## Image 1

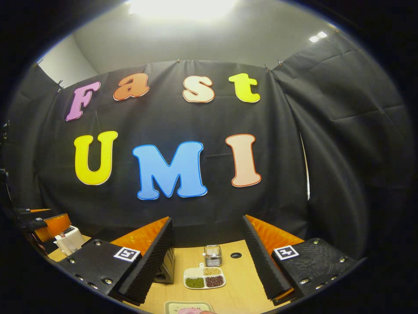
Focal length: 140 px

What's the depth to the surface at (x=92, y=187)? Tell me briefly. Depth: 22.0 inches.
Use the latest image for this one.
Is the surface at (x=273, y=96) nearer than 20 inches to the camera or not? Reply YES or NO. NO
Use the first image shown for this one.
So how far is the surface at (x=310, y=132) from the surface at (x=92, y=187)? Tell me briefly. Straight line: 53.2 inches.
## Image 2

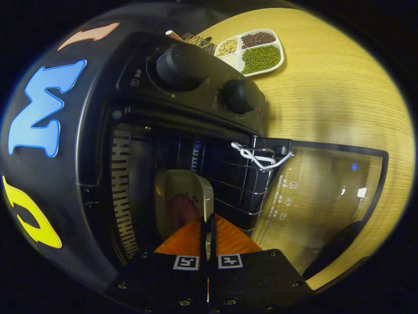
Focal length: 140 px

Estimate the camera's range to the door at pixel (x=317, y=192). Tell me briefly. About 4.9 inches from the camera.
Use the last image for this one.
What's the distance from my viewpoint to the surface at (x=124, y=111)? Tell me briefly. Approximately 2.6 inches.
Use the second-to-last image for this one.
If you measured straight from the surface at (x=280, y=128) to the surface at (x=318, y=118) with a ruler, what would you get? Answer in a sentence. I get 11.3 inches.
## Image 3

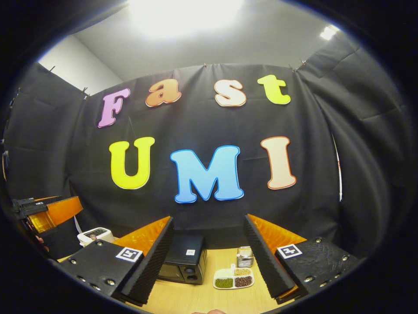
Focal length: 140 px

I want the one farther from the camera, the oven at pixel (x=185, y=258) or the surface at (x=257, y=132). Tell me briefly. The surface at (x=257, y=132), by depth.
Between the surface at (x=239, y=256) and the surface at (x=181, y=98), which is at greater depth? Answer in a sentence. The surface at (x=181, y=98) is further away.
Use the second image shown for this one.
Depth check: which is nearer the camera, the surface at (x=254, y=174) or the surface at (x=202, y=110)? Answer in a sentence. The closer one is the surface at (x=202, y=110).
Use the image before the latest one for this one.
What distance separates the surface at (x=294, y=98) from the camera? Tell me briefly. 5.9 inches from the camera.
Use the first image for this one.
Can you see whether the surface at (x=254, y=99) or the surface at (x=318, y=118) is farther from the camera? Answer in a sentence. The farther one is the surface at (x=254, y=99).
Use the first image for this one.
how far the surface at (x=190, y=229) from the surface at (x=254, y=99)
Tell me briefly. roughly 39.5 inches
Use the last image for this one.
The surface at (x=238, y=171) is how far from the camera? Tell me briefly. Approximately 28.3 inches.
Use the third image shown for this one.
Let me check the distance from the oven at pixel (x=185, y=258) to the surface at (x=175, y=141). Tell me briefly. 25.3 inches
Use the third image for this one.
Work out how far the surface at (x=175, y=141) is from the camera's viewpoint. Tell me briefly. 29.6 inches from the camera.
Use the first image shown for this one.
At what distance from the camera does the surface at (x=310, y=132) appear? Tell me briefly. Roughly 27.7 inches.
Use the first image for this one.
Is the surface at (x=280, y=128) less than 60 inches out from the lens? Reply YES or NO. YES
